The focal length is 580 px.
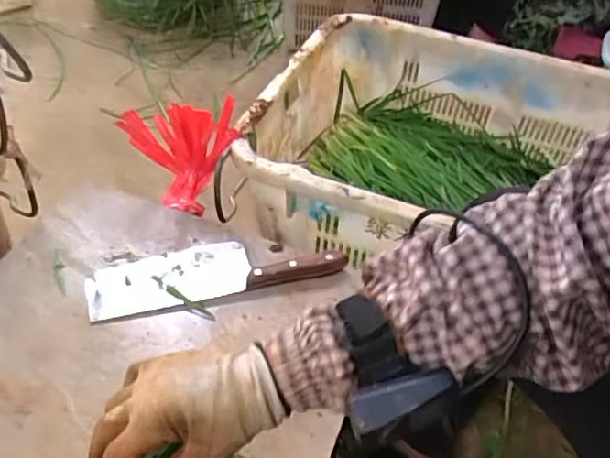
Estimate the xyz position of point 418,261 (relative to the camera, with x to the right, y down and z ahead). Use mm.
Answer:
(73, 21, 373)

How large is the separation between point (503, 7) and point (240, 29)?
2.413ft

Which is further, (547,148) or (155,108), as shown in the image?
(155,108)

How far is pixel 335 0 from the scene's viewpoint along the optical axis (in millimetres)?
1506

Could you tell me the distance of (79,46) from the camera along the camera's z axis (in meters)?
1.577

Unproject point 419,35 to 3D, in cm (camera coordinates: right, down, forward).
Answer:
(19.8, -33.6, 100.5)

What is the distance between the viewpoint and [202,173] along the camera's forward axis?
2.450ft

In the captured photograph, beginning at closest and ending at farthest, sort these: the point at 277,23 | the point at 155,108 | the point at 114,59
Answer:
the point at 155,108 < the point at 114,59 < the point at 277,23

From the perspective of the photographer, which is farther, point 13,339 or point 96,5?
point 96,5

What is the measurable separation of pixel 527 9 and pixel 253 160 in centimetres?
115.9

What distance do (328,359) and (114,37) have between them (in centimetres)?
149.7

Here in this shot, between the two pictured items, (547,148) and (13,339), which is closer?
(13,339)

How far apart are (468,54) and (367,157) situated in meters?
0.265

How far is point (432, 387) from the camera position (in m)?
0.362

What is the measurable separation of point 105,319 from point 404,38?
699 millimetres

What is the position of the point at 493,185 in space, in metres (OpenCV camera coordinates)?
(0.331, -0.077, 1.018)

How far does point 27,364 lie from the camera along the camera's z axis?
1.841 ft

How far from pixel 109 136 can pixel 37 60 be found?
14.57 inches

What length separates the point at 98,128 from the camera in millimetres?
1316

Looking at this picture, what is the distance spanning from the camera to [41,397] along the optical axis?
54.1 cm

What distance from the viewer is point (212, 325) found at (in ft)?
2.018

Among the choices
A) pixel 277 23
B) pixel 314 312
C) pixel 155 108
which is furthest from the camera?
pixel 277 23

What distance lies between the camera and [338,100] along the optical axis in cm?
108.7
